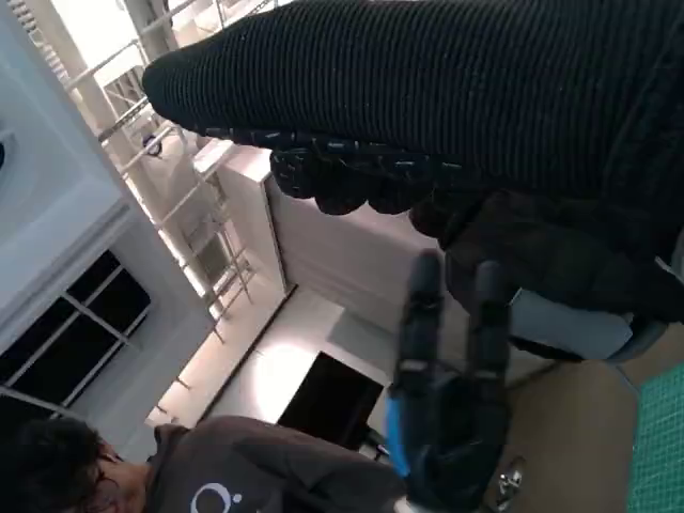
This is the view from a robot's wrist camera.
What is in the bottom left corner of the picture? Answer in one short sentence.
It is a person with dark hair and glasses.

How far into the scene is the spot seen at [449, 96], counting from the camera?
Measured from the camera, the spot seen at [449, 96] is 62 millimeters away.

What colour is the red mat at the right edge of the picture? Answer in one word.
Green

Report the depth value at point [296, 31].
The z-distance from the camera to point [296, 31] is 70 millimeters.

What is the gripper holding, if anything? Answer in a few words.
Nothing that can be seen

